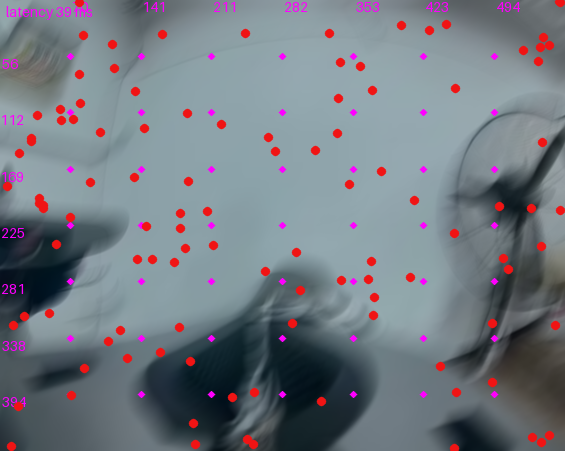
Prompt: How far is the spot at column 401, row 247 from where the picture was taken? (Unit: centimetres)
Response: I'd say 89.8 centimeters.

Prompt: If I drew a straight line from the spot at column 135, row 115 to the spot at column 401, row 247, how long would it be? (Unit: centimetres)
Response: It's about 186.3 centimeters.

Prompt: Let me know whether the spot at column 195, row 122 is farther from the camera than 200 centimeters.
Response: no

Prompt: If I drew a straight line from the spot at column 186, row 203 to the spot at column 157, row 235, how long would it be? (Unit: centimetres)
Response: It comes to 29.3 centimeters.

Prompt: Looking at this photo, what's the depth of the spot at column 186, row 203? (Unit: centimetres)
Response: 95.7 centimeters or so.

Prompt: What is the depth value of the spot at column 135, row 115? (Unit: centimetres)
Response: Roughly 94.4 centimeters.

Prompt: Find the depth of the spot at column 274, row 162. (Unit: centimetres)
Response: Roughly 91.2 centimeters from the viewpoint.

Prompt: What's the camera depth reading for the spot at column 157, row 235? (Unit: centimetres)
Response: 98.0 centimeters from the camera.

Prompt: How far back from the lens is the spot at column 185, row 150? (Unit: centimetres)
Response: The spot at column 185, row 150 sits about 93.8 centimeters away.

